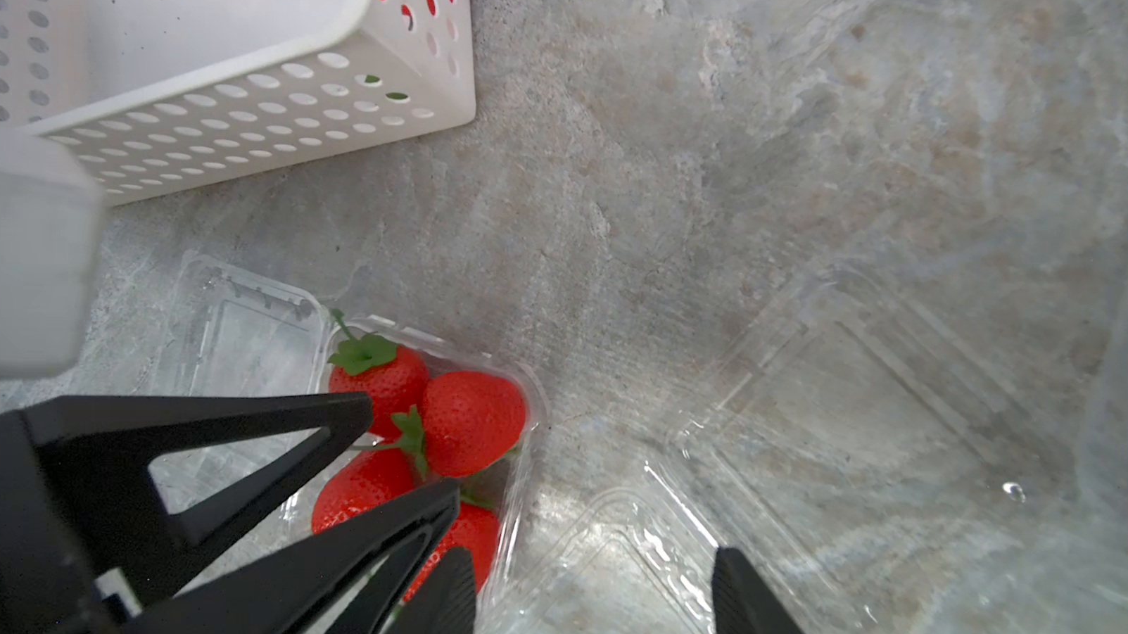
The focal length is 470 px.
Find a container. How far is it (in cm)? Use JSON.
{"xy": [253, 336], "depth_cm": 25.0}
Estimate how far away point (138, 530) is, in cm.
12.7
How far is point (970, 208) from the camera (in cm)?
16.6
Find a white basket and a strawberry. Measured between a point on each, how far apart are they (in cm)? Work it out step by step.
White basket: at (216, 93), depth ≈ 16.7 cm
Strawberry: at (385, 369), depth ≈ 18.9 cm
Gap in the image plane ≈ 10.6 cm
Depth gap = 18.9 - 16.7 = 2.2 cm
Total distance = √(gap in the image plane² + depth gap²) = √(10.6² + 2.2²) = 10.8 cm
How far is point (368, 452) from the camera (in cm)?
18.8
